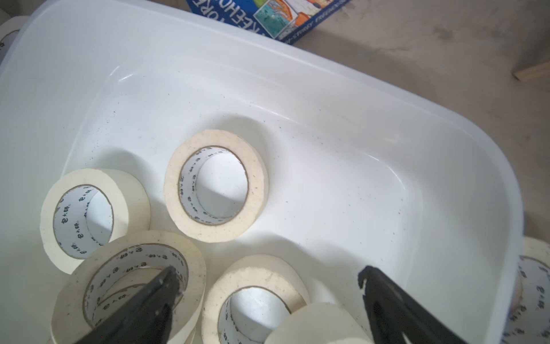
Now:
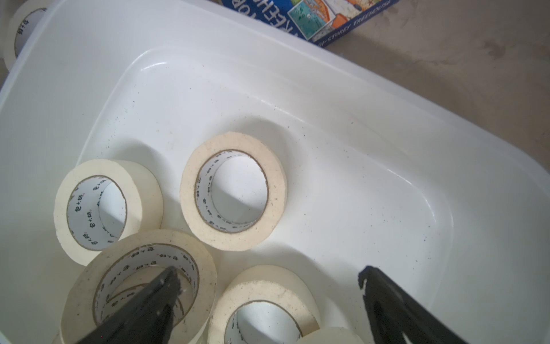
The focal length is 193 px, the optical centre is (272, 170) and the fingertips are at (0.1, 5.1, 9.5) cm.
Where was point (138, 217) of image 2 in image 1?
[125, 220]
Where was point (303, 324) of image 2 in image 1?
[291, 303]
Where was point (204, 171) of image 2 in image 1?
[187, 170]
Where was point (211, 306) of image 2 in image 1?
[201, 297]
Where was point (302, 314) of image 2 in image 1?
[289, 294]
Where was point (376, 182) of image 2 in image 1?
[350, 164]
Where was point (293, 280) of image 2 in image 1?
[280, 265]
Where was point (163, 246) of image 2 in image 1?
[151, 246]
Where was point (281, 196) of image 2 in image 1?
[260, 185]
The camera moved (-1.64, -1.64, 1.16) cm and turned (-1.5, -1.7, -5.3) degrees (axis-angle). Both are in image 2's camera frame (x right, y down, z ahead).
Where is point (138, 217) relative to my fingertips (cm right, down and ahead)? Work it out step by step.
In image 1: (125, 220)
Lens distortion: small
With the camera's turn undone = (125, 220) rotated by (1.5, 1.7, 5.3) degrees = (131, 201)
Shift in y = 201 - 217 = -16 px
Pixels from centre = 201 - 170 = 31 px
Depth = (focal length * move down - pixels from centre * move ahead) / shift = (193 * (-1.64) - 31 * 1.16) / (-16) = (-316.52 - 35.96) / (-16) = -352.48 / (-16) = 22.0 cm
Right of the camera ~ -15.2 cm
Down from the camera ~ 5.0 cm
Offset = (right, down, depth) - fingertips = (-15.2, 5.0, 22.0) - (0.1, 5.1, 9.5) = (-15.3, -0.1, 12.5) cm
Is that point where the fingertips would close? no
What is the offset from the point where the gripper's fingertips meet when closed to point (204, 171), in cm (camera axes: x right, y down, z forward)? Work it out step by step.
In image 1: (187, 170)
Lens distortion: small
With the camera's turn undone = (187, 170) rotated by (1.5, 1.7, 5.3) degrees = (194, 157)
Shift in y = 157 - 171 = -14 px
Pixels from centre = 157 - 170 = -13 px
Depth = (focal length * move down - pixels from centre * move ahead) / shift = (193 * (-1.64) - (-13) * 1.16) / (-14) = (-316.52 - (-15.08)) / (-14) = -301.44 / (-14) = 21.5 cm
Right of the camera = (x - centre x) * depth / focal length = (204 - 272) * 21.5 / 193 = -7.6 cm
Down from the camera = (y - centre y) * depth / focal length = (171 - 170) * 21.5 / 193 = 0.1 cm
Offset = (right, down, depth) - fingertips = (-7.6, 0.1, 21.5) - (0.1, 5.1, 9.5) = (-7.7, -5.0, 12.0) cm
Is that point where the fingertips would close? no
